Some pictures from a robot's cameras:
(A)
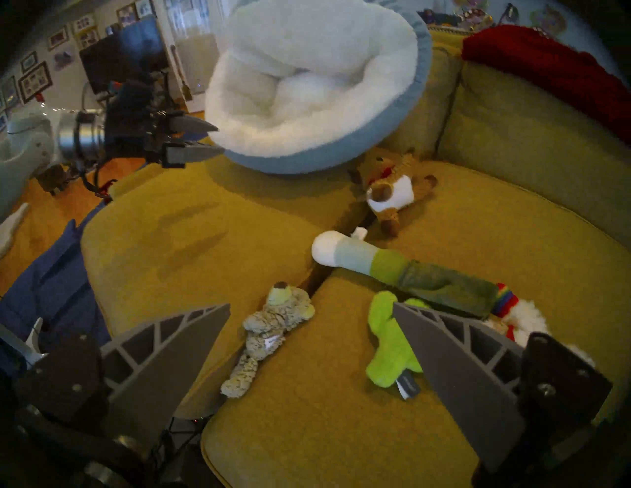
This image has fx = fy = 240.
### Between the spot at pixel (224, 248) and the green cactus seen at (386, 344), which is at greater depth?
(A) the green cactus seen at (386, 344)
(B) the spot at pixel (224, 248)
B

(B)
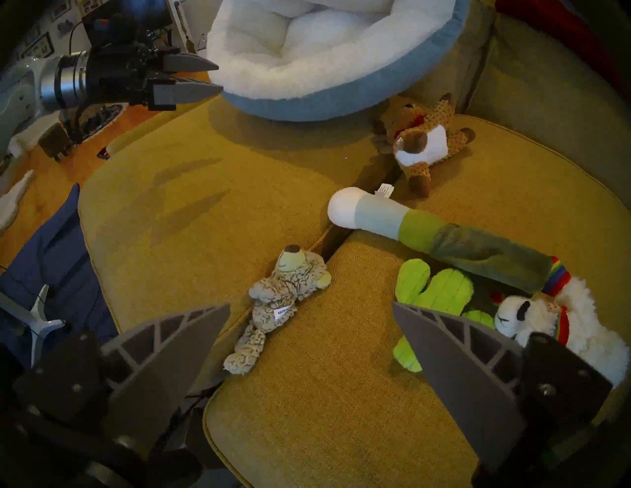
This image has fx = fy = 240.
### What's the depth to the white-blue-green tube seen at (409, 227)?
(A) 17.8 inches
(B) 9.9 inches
B

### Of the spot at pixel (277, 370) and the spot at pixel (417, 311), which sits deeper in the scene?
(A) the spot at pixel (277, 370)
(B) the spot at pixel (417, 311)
A

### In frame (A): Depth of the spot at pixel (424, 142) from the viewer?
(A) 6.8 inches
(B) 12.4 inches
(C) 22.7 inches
C

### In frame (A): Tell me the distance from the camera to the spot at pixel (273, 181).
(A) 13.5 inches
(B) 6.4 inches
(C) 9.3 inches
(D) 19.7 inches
D

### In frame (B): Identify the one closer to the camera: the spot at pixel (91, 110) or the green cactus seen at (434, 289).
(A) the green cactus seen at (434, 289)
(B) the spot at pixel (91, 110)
A

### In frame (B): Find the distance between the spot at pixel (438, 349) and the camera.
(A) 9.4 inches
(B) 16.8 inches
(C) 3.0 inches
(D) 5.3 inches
C

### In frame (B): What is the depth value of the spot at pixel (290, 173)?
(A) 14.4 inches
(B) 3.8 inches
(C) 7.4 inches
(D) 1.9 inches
A

